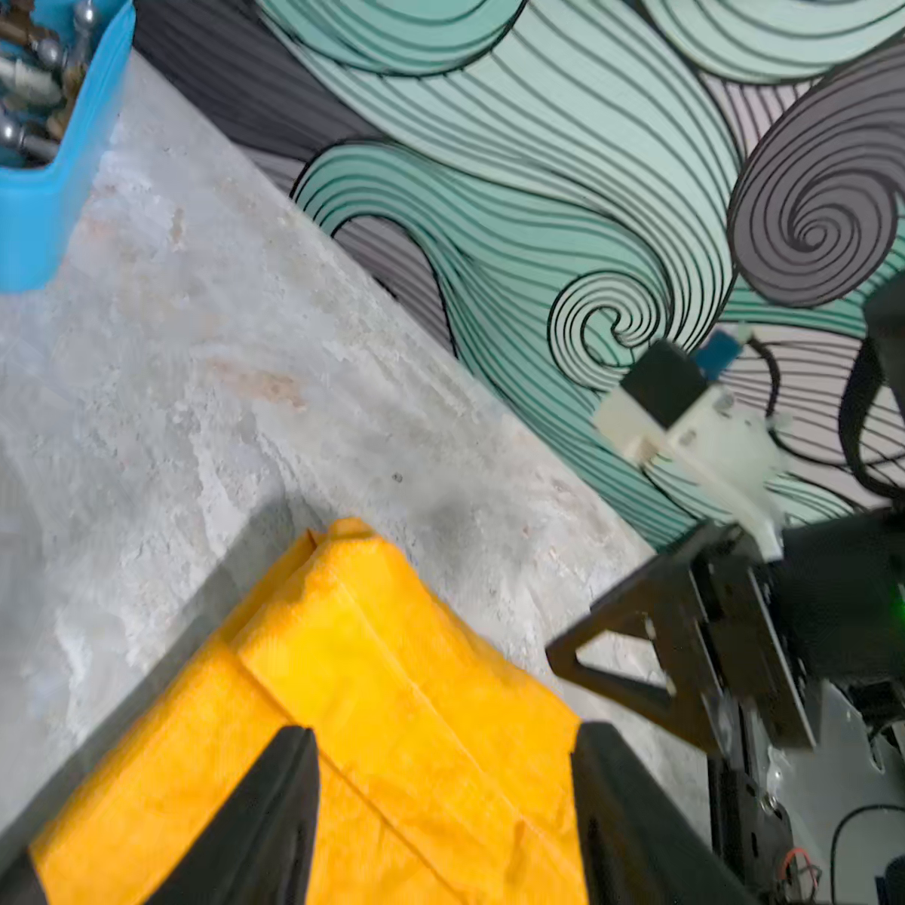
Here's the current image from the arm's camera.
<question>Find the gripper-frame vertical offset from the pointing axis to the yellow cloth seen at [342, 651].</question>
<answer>9.2 centimeters down</answer>
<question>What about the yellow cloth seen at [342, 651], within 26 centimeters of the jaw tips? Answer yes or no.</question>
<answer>yes</answer>
